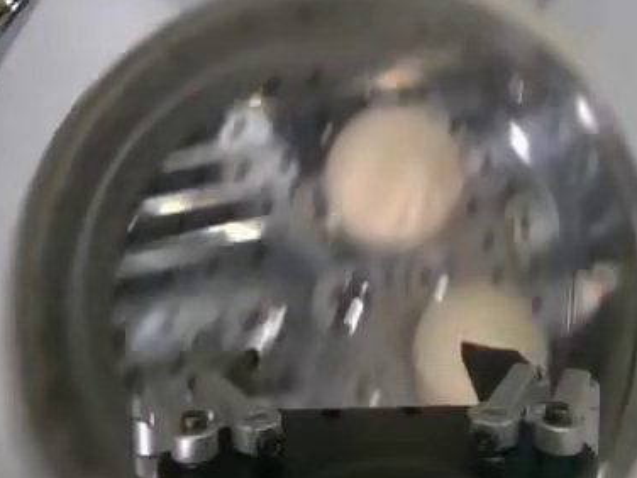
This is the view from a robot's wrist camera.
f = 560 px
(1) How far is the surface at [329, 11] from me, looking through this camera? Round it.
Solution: 28cm, roughly.
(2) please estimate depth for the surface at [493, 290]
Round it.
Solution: The surface at [493, 290] sits about 31cm away.
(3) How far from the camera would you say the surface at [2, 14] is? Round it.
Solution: 103cm from the camera.
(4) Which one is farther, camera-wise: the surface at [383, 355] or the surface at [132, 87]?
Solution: The surface at [383, 355].
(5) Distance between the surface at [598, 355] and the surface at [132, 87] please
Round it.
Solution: Looks like 27cm.
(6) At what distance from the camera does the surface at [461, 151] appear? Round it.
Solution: Estimated at 32cm.
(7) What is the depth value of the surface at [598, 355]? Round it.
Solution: Roughly 29cm.
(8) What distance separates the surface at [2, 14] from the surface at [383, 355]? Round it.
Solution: Estimated: 105cm.
